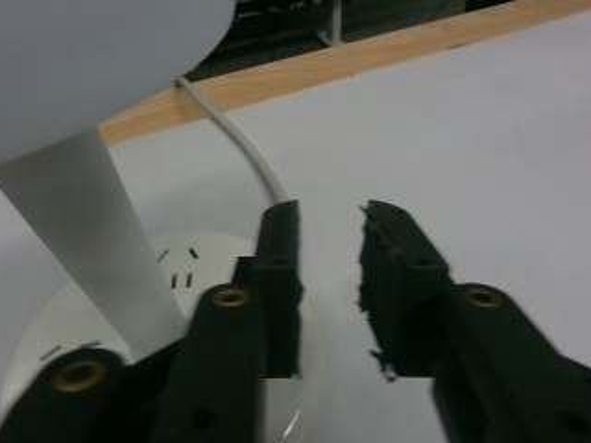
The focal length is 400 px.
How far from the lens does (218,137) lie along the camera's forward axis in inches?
11.16

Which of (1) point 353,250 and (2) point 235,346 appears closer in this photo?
(2) point 235,346

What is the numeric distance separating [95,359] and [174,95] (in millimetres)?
319

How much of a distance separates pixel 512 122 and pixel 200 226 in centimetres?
23.0

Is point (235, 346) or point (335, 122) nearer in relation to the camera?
point (235, 346)

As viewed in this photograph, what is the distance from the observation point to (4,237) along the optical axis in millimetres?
223

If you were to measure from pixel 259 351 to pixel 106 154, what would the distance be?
0.198 ft

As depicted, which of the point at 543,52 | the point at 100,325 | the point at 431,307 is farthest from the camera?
the point at 543,52

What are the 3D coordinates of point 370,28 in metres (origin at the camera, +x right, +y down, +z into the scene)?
(0.304, -0.784, 1.618)

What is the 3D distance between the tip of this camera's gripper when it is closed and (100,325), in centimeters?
10.1

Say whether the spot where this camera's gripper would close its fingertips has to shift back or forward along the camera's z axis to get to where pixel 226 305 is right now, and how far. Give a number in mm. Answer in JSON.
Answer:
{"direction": "back", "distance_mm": 42}

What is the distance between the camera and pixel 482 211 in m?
0.227

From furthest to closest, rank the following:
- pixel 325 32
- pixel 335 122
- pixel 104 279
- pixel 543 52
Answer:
1. pixel 325 32
2. pixel 543 52
3. pixel 335 122
4. pixel 104 279

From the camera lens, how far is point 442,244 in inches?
8.35

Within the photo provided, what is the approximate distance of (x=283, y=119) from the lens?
29.7cm

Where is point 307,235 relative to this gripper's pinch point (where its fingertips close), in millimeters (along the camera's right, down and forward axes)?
(-4, 1, 106)

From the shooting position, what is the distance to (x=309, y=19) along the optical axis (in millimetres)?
1604

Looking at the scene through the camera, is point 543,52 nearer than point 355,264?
No

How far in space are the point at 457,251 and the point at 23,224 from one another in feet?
0.797

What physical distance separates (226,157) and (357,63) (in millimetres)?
176

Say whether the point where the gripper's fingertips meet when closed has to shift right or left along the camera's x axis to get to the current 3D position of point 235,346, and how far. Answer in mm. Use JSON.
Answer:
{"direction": "left", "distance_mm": 19}

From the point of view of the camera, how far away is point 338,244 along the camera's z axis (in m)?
0.214

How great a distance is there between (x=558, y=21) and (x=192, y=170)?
40.4 centimetres

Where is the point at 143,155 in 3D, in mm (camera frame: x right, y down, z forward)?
(-104, -45, 271)

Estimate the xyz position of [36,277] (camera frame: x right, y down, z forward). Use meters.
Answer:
(-0.134, 0.029, 0.204)

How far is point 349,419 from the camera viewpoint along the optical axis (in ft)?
0.505

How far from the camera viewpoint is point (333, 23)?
4.729 feet
